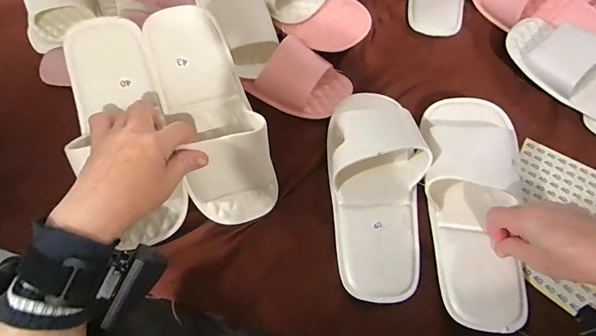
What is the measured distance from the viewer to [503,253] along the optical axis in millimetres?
393

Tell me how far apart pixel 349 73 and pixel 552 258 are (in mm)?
341

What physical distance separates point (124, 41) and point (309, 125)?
242 millimetres

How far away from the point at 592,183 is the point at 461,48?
27.2 cm

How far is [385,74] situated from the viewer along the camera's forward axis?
1.793 ft

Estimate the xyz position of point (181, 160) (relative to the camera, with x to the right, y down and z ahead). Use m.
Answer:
(-0.110, -0.007, 0.340)

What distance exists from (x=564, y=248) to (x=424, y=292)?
14.0 cm

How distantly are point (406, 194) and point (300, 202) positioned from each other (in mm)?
127

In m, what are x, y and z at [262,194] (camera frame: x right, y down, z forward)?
(-0.042, 0.031, 0.427)

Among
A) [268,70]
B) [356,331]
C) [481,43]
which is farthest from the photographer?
[481,43]

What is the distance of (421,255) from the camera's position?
1.336 ft

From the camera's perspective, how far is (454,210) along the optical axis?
16.92 inches

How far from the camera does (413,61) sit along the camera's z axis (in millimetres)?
562

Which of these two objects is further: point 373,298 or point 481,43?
point 481,43

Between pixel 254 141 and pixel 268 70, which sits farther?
pixel 268 70

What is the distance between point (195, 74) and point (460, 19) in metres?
0.470

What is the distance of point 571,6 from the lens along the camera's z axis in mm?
546

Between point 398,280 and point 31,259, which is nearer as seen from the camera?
point 31,259

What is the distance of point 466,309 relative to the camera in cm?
37.7

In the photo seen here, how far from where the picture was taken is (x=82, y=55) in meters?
0.366

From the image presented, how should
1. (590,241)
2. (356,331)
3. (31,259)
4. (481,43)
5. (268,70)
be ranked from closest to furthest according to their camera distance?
(31,259) → (590,241) → (356,331) → (268,70) → (481,43)

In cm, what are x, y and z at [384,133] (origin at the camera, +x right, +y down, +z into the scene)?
(10.3, -4.1, 42.7)

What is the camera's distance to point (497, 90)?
53.3 centimetres
